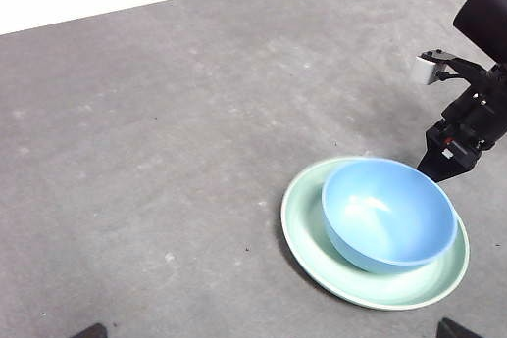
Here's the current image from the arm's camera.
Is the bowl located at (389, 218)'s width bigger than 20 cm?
No.
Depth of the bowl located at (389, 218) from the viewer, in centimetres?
50.6 cm.
